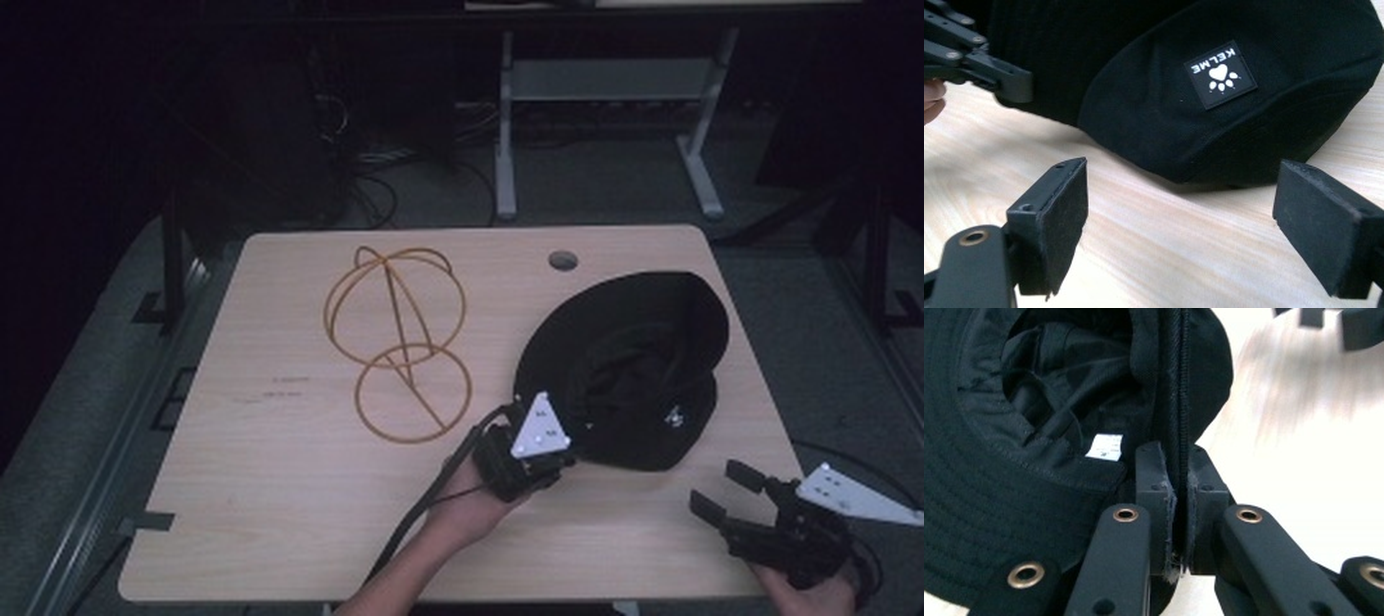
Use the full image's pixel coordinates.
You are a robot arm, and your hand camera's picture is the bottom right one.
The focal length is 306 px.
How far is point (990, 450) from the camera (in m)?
0.193
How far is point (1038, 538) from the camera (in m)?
0.171
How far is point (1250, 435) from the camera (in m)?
0.209
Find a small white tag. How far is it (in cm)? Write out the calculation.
Position in the image: (1103, 447)
Endpoints: (1091, 445), (1120, 448)
Span in the image = sqrt((1120 - 1091)^2 + (448 - 445)^2) = 29 px
Real span ≈ 2.0 cm
Distance from the camera = focal length * real span / span in the image = 306 * 2.0 / 29 = 21.1 cm
